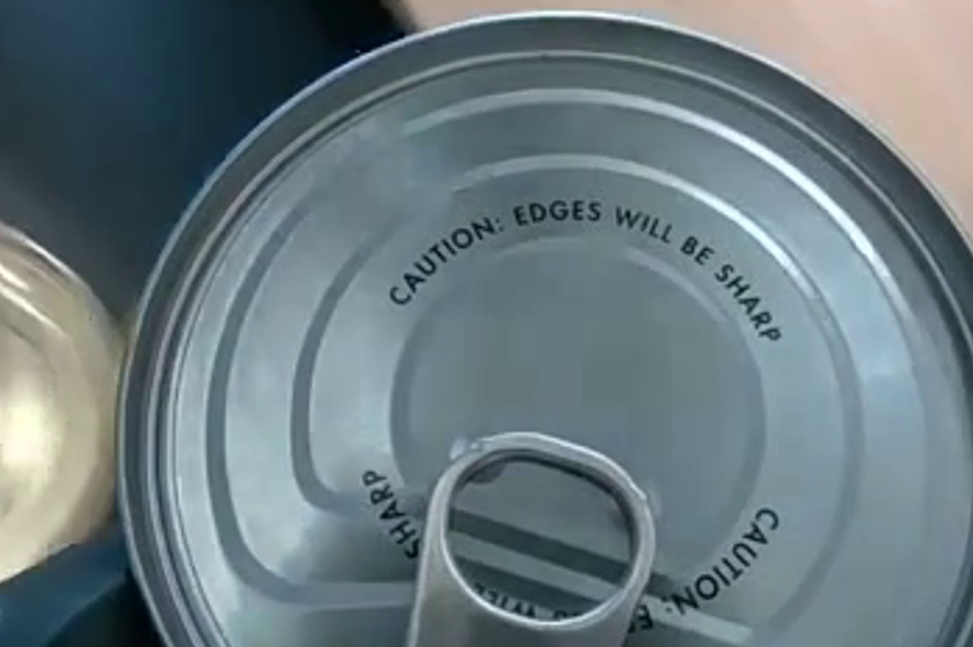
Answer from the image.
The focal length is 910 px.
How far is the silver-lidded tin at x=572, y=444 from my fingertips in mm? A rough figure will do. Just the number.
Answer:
31
